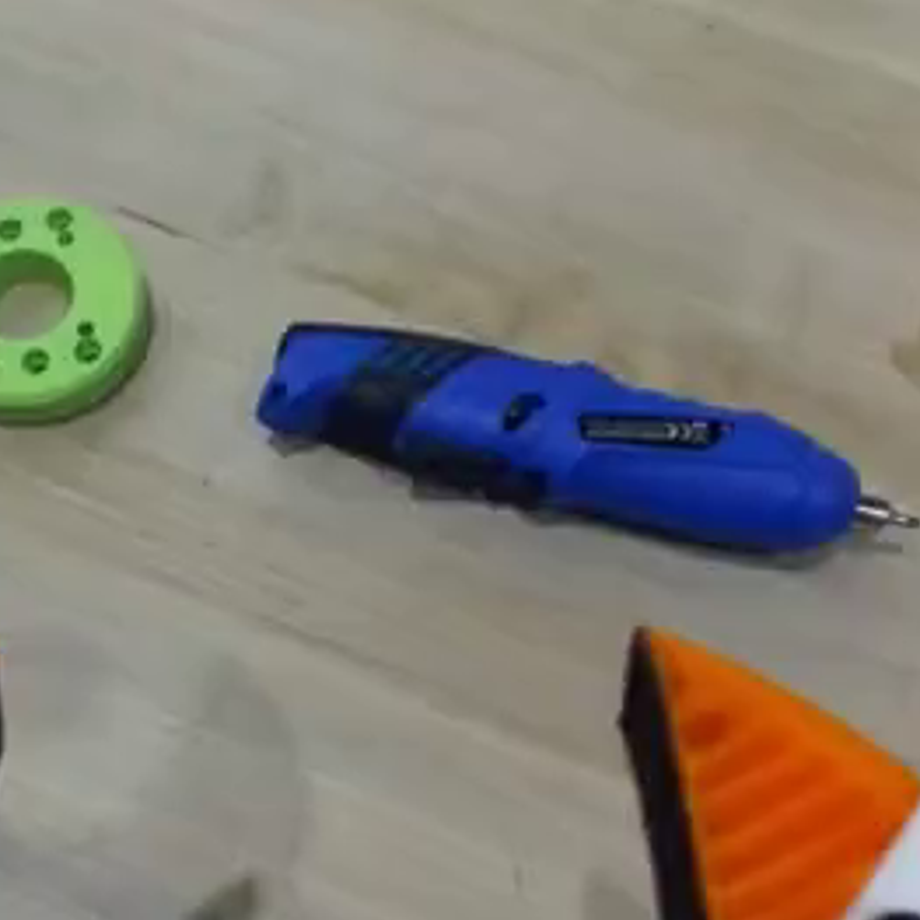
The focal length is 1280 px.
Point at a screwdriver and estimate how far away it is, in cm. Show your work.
Pixel: (561, 428)
Endpoints: (270, 375), (885, 508)
Span in the image = √((885 - 270)² + (508 - 375)²) = 629 px
Real span ≈ 22.3 cm
Depth = focal length × real span / span in the image = 1280 × 22.3 / 629 = 45.4 cm
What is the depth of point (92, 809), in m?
0.43
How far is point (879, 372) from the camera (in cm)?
48.0
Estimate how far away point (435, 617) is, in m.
0.45
